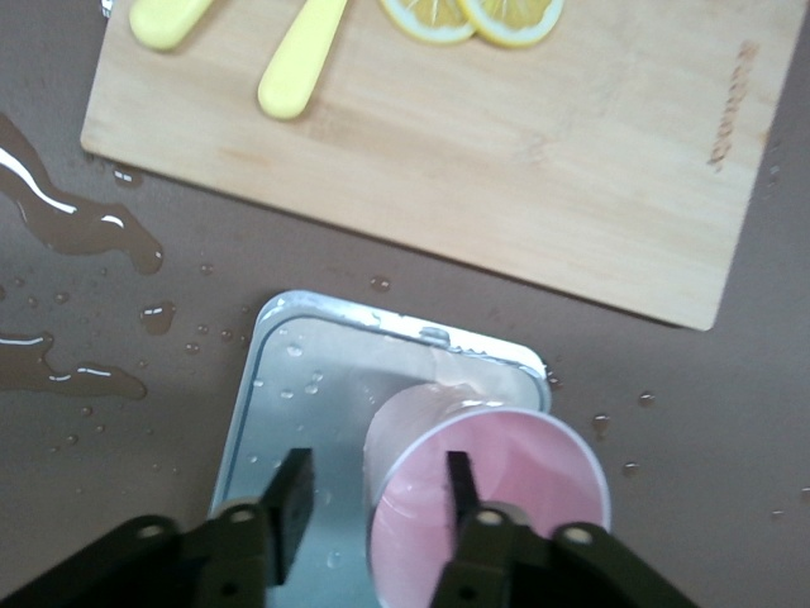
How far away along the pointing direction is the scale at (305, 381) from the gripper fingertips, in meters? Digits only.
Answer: 0.051
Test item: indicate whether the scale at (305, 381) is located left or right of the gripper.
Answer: left
